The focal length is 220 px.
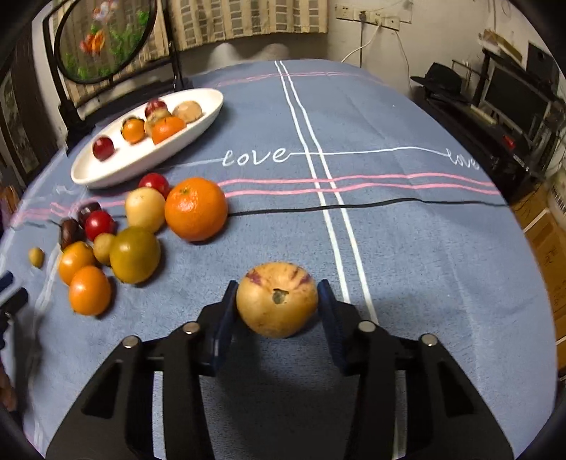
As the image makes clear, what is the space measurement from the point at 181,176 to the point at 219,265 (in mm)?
115

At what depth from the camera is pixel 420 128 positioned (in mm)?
221

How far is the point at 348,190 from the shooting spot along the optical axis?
16.4 centimetres

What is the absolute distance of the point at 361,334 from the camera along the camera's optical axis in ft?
0.234

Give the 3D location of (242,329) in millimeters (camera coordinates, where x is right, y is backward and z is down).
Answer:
(-21, -112, 55)

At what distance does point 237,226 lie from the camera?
0.155 metres

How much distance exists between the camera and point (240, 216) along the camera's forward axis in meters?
0.161

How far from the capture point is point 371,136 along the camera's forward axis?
0.206 m

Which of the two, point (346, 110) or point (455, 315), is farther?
point (346, 110)

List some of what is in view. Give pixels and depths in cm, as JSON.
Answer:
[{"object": "pale yellow fruit", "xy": [145, 210], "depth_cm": 13.8}, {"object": "white oval plate", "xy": [116, 169], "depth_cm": 16.5}, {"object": "blue tablecloth", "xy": [407, 240], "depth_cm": 13.2}, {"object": "large orange", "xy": [196, 208], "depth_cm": 13.0}, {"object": "greenish fruit", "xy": [134, 254], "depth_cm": 11.5}]

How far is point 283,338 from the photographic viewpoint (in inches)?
4.27

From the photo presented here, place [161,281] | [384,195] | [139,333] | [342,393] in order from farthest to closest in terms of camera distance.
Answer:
[384,195]
[161,281]
[139,333]
[342,393]

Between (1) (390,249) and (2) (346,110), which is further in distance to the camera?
(2) (346,110)

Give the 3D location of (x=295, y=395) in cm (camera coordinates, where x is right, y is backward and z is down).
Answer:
(0.8, -8.8, 8.4)

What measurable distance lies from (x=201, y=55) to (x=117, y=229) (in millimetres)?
1036

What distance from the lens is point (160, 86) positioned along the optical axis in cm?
34.9

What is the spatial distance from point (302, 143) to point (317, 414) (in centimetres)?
22.3

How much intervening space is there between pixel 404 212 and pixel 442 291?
0.066m
